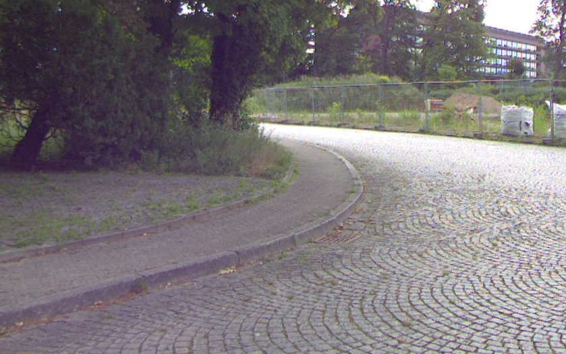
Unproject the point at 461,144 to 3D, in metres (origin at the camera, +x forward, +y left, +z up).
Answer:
(19.01, -5.17, 0.90)

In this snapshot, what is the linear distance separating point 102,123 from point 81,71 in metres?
1.03

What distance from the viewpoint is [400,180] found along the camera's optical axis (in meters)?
12.3

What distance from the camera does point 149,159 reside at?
13.0 metres

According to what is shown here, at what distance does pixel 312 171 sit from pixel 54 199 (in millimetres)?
5371

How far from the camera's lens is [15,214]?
7.75m

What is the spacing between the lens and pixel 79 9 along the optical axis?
11661mm

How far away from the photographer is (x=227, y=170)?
1221 centimetres

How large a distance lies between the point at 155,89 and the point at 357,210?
6.57 meters

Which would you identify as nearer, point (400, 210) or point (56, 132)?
point (400, 210)

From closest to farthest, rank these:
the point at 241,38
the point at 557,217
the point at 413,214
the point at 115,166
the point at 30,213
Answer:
the point at 30,213 → the point at 557,217 → the point at 413,214 → the point at 115,166 → the point at 241,38

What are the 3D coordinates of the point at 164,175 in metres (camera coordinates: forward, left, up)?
(11.37, 2.00, 0.04)

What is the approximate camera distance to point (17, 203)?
8.62m

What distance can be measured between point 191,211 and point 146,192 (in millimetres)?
1381

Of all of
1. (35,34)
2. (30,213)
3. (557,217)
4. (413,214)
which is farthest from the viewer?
(35,34)

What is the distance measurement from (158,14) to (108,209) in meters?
12.0

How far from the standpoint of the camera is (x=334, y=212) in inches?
357

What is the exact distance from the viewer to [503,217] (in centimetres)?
845

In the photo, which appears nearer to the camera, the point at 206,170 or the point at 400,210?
the point at 400,210

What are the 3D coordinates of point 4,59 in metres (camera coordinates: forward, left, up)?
(12.49, 5.22, 2.12)

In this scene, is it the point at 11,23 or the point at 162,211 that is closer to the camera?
the point at 162,211

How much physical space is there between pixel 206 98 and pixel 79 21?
29.3 ft

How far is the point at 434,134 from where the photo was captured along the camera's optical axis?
917 inches
